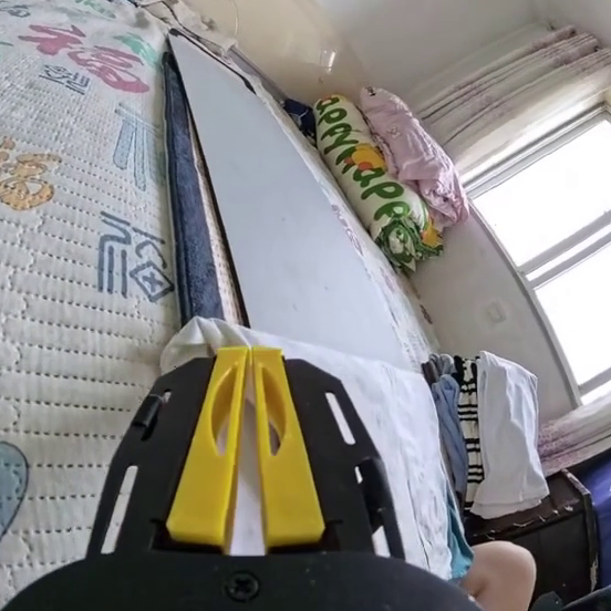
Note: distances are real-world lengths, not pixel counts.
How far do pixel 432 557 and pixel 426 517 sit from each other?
0.256ft

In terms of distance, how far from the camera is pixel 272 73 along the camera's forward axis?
242.4 centimetres

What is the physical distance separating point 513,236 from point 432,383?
224.0 centimetres

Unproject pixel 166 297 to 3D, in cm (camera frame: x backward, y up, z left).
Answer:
(-28.6, 1.0, 13.5)

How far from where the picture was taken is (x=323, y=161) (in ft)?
7.83

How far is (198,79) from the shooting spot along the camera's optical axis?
830 millimetres

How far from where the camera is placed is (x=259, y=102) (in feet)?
5.04

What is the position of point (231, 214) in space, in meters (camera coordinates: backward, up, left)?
(-0.459, 0.141, 0.109)

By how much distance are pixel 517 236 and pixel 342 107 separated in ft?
6.23

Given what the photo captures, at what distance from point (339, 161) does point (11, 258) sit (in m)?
2.36

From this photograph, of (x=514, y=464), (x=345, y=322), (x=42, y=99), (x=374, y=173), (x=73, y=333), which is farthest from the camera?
(x=374, y=173)

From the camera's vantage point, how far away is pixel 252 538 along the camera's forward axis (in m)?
0.21

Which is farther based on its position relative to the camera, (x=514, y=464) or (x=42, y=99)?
(x=514, y=464)

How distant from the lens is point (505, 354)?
207.4 centimetres

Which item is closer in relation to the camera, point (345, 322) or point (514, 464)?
point (345, 322)

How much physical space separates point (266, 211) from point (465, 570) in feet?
2.80

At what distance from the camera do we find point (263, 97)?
6.030ft

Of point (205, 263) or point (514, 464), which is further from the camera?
point (514, 464)

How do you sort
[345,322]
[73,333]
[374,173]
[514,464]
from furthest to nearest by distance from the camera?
[374,173] > [514,464] > [345,322] > [73,333]

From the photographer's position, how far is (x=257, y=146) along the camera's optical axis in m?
0.82

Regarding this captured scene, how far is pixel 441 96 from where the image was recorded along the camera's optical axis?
107.90 inches

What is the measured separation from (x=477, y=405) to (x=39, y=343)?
1.22 metres

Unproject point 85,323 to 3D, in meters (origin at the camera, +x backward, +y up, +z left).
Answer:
(-0.202, -0.010, 0.170)
